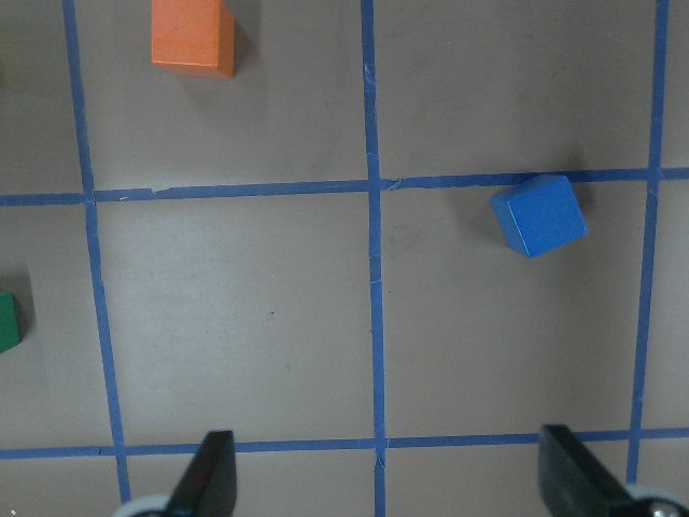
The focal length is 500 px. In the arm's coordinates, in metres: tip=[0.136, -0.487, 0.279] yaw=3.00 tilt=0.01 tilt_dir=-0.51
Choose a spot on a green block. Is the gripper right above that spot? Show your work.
Green block: at (11, 338)
Spot straight below the gripper: (364, 289)
Gap right in the image ≈ -0.311 m
Gap up in the image ≈ -0.035 m
Image right, in the arm's axes = (cos(yaw), sin(yaw)) = (cos(3.00), sin(3.00)) = (-0.990, 0.141)
Image up, in the arm's axes = (-sin(yaw), cos(yaw)) = (-0.141, -0.990)
Move = gap right × image right + gap up × image up = -0.311 × (-0.990, 0.141) + (-0.035) × (-0.141, -0.990) = (0.313, -0.009) m
Target = tip + move = (0.136, -0.487) + (0.313, -0.009) = (0.449, -0.496) m
Distance to move = √(0.313² + (-0.009)²) = 0.313 m
Lined up (within 0.02 m)? 0.313 ≥ 0.02, so no
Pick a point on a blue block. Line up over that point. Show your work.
Blue block: at (539, 214)
Spot straight below the gripper: (364, 289)
Gap right in the image ≈ 0.132 m
Gap up in the image ≈ 0.064 m
Image right, in the arm's axes = (cos(yaw), sin(yaw)) = (cos(3.00), sin(3.00)) = (-0.990, 0.141)
Image up, in the arm's axes = (-sin(yaw), cos(yaw)) = (-0.141, -0.990)
Move = gap right × image right + gap up × image up = 0.132 × (-0.990, 0.141) + 0.064 × (-0.141, -0.990) = (-0.140, -0.045) m
Target = tip + move = (0.136, -0.487) + (-0.140, -0.045) = (-0.004, -0.532) m
Distance to move = √((-0.140)² + (-0.045)²) = 0.147 m
Lined up before moving (within 0.02 m)? 0.147 ≥ 0.02, so no
